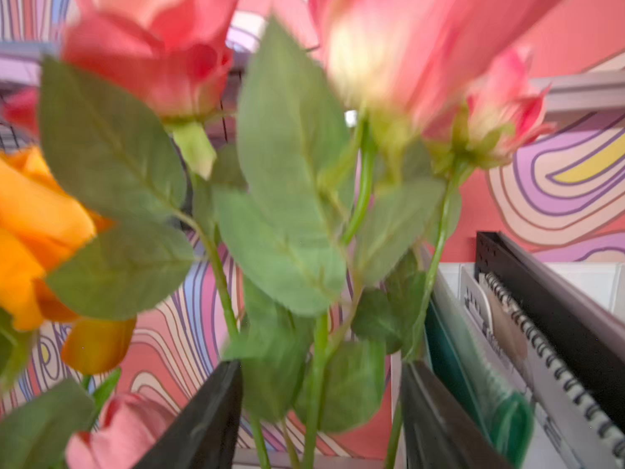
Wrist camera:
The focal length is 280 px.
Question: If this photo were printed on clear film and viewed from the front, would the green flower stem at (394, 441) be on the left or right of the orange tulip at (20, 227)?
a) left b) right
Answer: b)

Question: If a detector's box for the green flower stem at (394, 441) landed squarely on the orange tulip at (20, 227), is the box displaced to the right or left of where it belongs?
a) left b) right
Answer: a)

